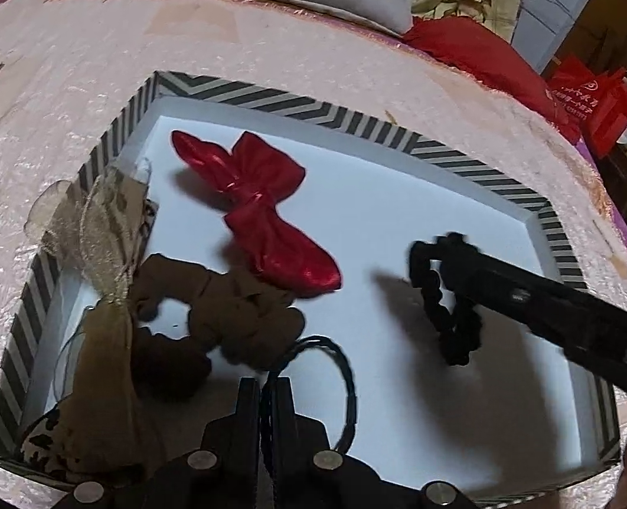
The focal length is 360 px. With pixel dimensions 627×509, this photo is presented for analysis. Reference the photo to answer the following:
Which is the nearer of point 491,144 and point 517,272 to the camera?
point 517,272

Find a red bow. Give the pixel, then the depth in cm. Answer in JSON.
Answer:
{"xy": [266, 212], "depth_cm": 16.2}

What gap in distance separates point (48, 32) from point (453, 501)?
1.604 ft

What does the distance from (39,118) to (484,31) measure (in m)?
0.86

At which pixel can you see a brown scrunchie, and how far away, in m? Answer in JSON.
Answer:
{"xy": [219, 312], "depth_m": 0.131}

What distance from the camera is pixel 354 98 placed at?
0.33m

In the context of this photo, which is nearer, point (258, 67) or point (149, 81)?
point (149, 81)

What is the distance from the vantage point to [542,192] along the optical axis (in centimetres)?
38.1

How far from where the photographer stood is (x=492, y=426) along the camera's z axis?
0.553 ft

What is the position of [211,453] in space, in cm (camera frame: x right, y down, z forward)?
(-2.3, 4.7, 7.4)

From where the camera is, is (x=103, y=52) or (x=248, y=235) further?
(x=103, y=52)

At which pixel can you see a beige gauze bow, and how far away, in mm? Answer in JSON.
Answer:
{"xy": [101, 277], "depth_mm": 113}

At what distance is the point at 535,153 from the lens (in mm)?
451

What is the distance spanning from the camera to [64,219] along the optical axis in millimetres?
113

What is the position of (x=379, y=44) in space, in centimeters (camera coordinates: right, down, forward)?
(10.7, -31.5, 47.3)

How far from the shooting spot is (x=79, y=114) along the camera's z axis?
20.5 cm

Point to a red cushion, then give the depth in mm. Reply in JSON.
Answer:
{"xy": [479, 53], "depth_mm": 588}

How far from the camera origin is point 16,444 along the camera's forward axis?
0.250ft

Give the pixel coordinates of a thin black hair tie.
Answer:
(339, 371)

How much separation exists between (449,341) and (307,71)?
291 mm

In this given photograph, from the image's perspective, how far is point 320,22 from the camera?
45.6cm

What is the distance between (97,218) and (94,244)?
11 mm
